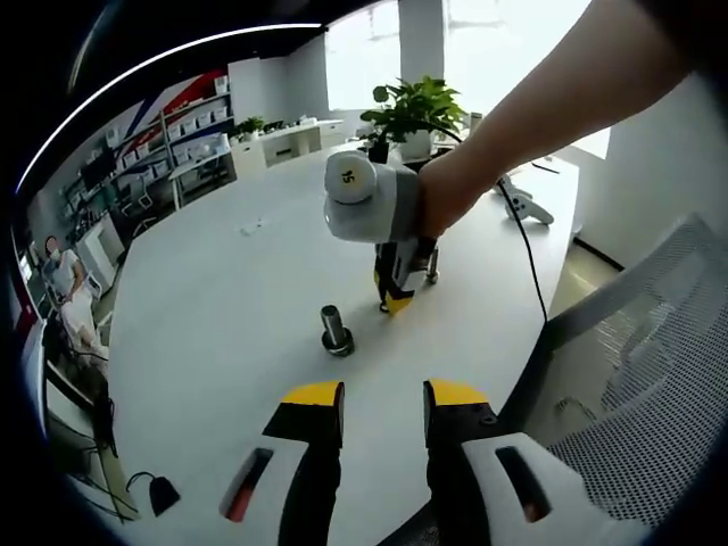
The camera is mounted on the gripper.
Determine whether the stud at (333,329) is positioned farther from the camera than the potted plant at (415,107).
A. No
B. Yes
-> A.
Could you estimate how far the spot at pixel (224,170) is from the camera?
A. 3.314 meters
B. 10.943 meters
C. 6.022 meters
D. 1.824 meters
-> A.
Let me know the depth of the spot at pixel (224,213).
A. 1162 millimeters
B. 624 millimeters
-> B.
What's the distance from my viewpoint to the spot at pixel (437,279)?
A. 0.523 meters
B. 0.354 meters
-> B.
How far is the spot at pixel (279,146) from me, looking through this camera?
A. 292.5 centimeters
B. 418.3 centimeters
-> B.
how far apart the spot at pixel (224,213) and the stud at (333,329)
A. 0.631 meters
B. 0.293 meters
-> A.
